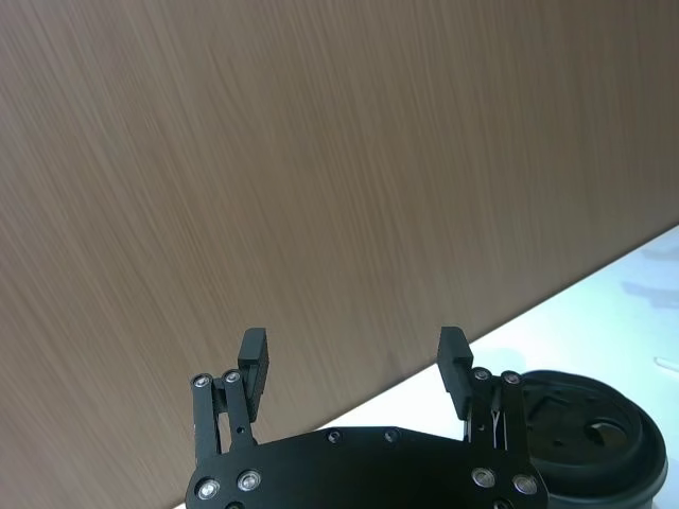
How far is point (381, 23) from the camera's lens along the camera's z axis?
14.82 inches

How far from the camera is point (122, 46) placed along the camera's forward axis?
1.005 ft

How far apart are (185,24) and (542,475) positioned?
0.38 meters

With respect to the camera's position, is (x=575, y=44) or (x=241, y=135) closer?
(x=241, y=135)

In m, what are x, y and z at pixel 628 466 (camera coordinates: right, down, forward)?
(0.137, 0.099, 0.195)

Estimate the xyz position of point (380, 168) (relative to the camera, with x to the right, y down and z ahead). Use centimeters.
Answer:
(4.1, -8.6, 40.6)

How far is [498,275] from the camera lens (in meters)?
0.49

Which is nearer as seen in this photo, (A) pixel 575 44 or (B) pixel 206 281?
(B) pixel 206 281

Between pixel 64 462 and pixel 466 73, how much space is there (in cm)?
51.3

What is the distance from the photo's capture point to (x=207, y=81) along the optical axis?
1.092 ft

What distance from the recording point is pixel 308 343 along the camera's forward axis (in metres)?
0.41

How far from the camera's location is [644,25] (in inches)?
19.57

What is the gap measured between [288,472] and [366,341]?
0.33 m

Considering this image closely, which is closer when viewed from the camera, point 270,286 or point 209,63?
point 209,63

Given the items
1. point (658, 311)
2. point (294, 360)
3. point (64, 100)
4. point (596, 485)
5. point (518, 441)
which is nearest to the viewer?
point (518, 441)

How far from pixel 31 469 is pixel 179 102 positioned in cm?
32.2

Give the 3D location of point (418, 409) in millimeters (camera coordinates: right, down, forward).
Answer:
(80, 154, 417)

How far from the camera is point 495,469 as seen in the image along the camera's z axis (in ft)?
0.37

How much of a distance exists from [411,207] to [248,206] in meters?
0.17

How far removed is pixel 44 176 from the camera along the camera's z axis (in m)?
0.30

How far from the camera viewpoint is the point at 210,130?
341 millimetres

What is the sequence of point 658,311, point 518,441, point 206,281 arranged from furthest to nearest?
point 658,311, point 206,281, point 518,441

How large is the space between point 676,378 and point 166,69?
0.50 m
